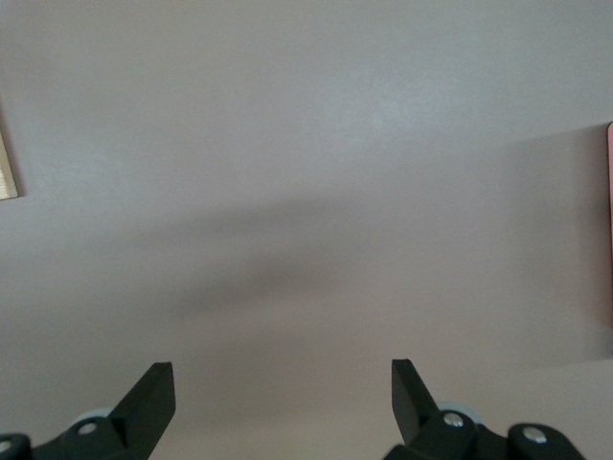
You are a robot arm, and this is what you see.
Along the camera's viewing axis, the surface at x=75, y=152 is 52.5 cm out.
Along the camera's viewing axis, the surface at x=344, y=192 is 51.6 cm out.
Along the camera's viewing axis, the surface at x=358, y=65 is 48.3 cm out.
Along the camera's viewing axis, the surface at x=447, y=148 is 49.8 cm out.
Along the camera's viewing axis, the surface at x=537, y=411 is 56.3 cm out.
